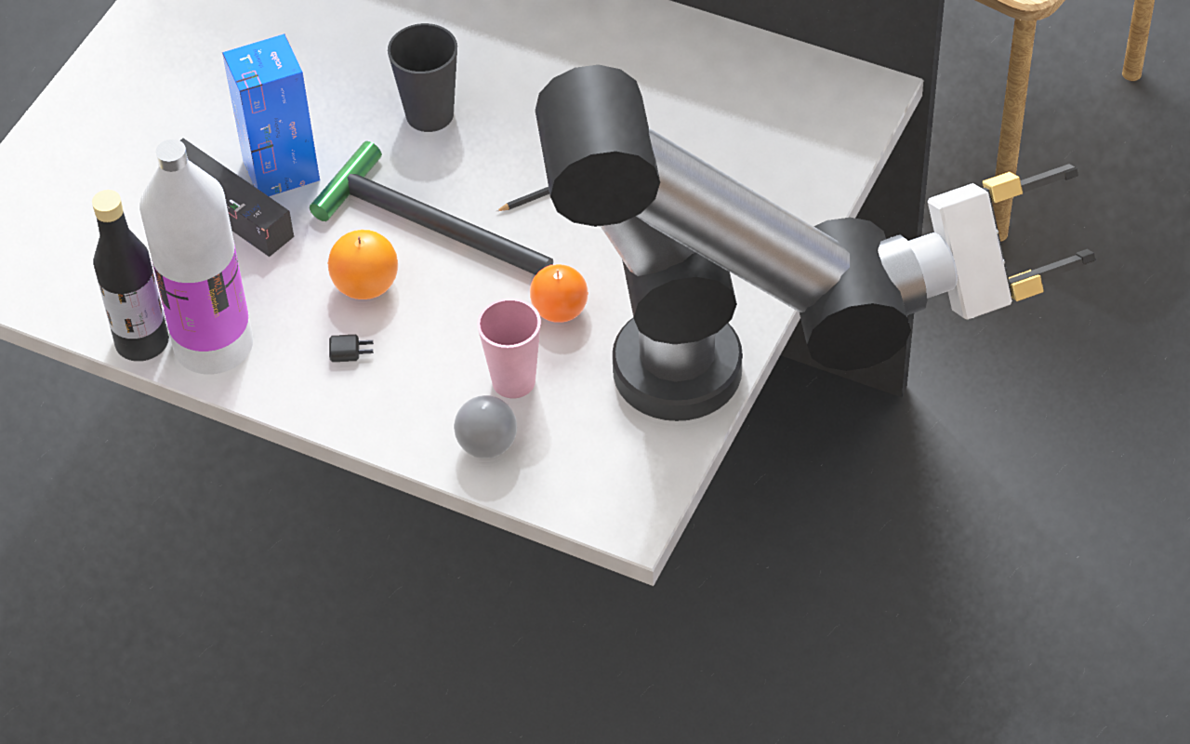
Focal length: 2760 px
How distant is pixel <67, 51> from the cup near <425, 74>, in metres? Around 1.22 meters.
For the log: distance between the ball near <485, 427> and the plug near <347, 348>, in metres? Straight line: 0.22 meters.
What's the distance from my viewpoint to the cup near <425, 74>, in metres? The camera is 3.12 meters from the cup near <425, 74>.
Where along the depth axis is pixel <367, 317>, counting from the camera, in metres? Estimated at 3.04 meters.
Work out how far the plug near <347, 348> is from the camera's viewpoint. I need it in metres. It's roughly 2.99 meters from the lens.
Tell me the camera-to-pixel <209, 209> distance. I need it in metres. Around 2.82 meters.
